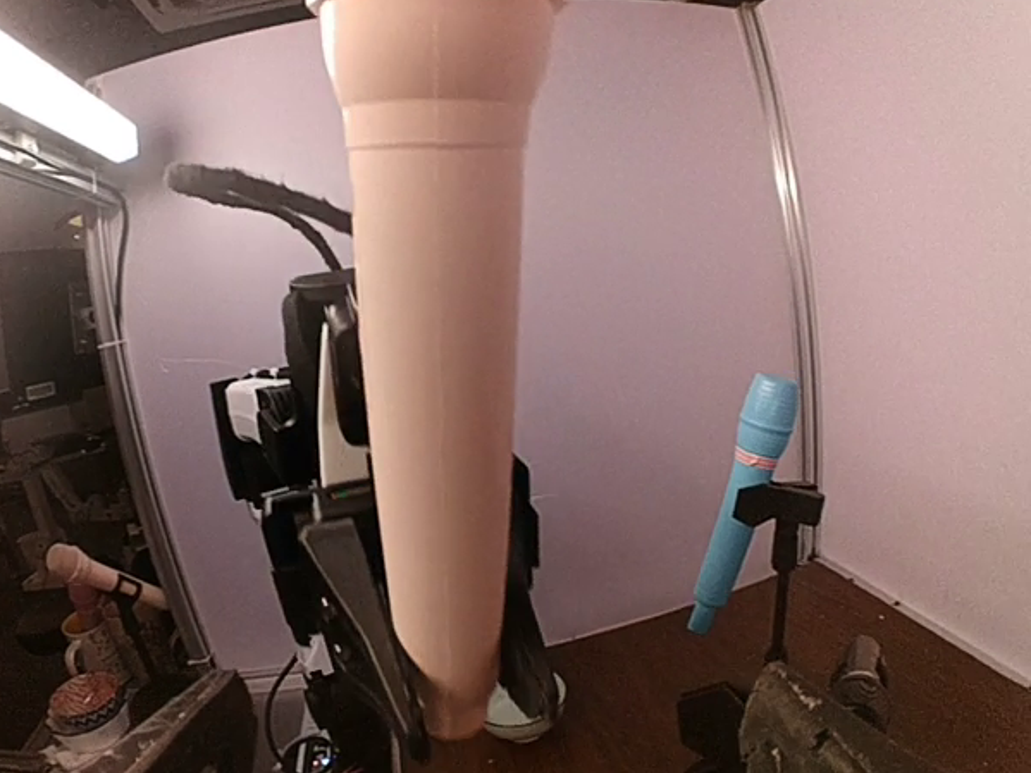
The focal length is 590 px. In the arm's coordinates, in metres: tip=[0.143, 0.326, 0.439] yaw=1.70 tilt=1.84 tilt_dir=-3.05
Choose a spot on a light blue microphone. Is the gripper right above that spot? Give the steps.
Light blue microphone: at (768, 414)
Where the gripper would land: (498, 709)
Gap right in the picture ~ 0.205 m
Gap up in the picture ~ 0.318 m
Picture right, in the arm's axes = (cos(yaw), sin(yaw)) = (cos(1.70), sin(1.70)) = (-0.129, 0.992)
Picture up, in the arm's axes = (-sin(yaw), cos(yaw)) = (-0.992, -0.129)
Move = gap right * picture right + gap up * picture up = 0.205 * (-0.129, 0.992) + 0.318 * (-0.992, -0.129) = (-0.342, 0.162) m
Target = tip + move = (0.143, 0.326) + (-0.342, 0.162) = (-0.199, 0.488) m
Length of the move = sqrt((-0.342)**2 + 0.162**2) = 0.378 m
Lined up (within 0.02 m)? 0.378 >= 0.02, so no
